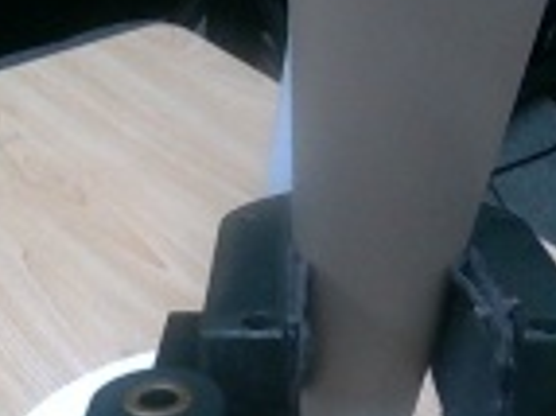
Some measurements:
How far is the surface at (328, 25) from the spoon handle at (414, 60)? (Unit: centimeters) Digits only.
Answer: 0.8
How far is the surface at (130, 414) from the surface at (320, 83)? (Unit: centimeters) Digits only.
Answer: 3.3
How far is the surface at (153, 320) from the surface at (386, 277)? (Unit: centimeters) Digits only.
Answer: 35.2
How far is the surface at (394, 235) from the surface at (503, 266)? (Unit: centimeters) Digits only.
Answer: 1.3
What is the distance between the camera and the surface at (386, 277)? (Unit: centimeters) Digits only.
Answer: 8.5
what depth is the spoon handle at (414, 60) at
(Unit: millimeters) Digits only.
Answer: 70
